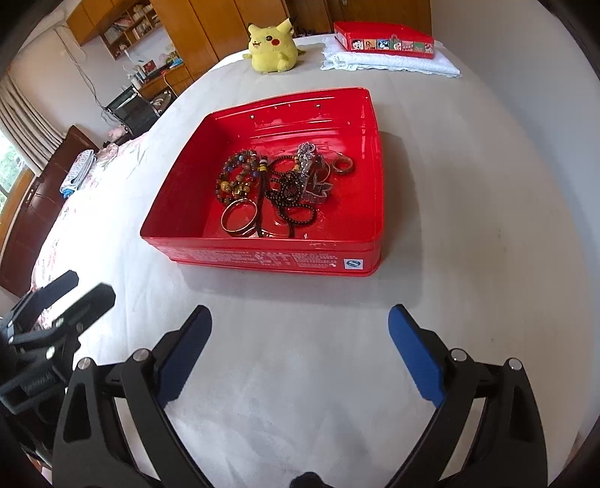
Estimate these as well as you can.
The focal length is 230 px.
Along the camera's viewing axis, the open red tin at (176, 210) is 266 millimetres out.
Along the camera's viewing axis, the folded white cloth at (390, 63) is 383 millimetres out.
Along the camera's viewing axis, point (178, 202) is 269 millimetres out.
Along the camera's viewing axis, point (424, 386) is 67 millimetres out.
